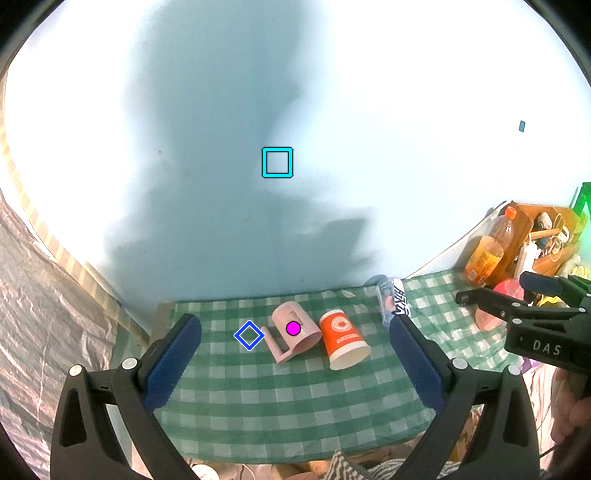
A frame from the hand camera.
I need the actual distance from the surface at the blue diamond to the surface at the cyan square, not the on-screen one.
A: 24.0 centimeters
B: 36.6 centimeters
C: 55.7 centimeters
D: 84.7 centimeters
B
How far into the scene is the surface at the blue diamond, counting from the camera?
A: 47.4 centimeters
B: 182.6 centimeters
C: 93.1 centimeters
A
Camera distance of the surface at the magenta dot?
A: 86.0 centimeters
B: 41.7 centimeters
B
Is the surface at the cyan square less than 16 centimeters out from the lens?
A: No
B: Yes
A
